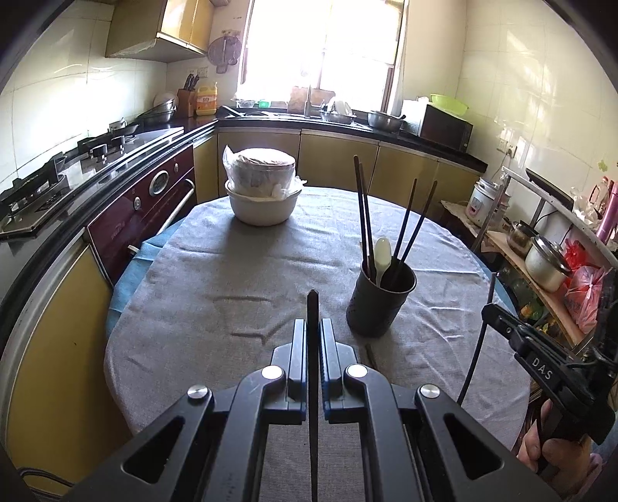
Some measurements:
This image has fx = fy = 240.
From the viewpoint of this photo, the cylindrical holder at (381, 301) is 0.294m away.
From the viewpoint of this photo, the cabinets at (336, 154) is 1.157m away.
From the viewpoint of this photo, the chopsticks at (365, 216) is 0.292m away.
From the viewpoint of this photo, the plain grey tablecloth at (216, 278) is 0.398m away.
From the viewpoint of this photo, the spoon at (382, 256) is 0.329m away.
